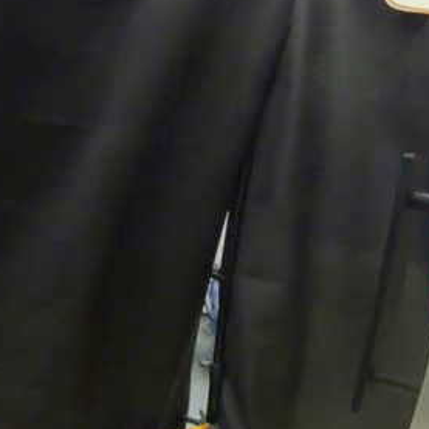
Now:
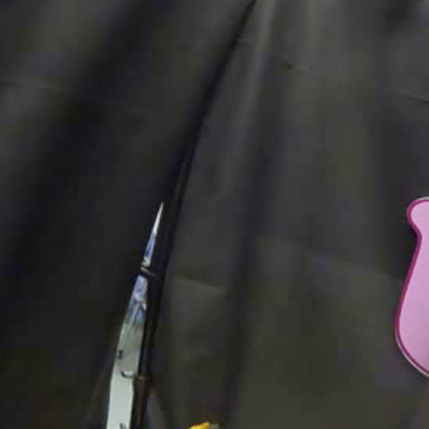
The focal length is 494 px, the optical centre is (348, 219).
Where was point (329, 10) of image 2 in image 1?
[353, 37]
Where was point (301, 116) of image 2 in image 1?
[339, 134]
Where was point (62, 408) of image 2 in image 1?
[150, 386]
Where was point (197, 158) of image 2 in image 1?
[253, 176]
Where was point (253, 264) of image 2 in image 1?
[308, 262]
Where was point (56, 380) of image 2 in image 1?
[141, 362]
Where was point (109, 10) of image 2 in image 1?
[160, 64]
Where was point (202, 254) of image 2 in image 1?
[262, 257]
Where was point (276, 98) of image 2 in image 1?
[316, 119]
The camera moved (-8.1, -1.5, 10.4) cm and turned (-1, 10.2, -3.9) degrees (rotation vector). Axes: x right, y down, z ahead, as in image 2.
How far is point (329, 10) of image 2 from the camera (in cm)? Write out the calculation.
Match in image 1: (353, 37)
Lens distortion: too large to triangulate
Estimated depth: about 70.1 cm
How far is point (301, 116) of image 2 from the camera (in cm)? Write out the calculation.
Match in image 1: (339, 134)
Lens distortion: too large to triangulate
Estimated depth: about 70.7 cm
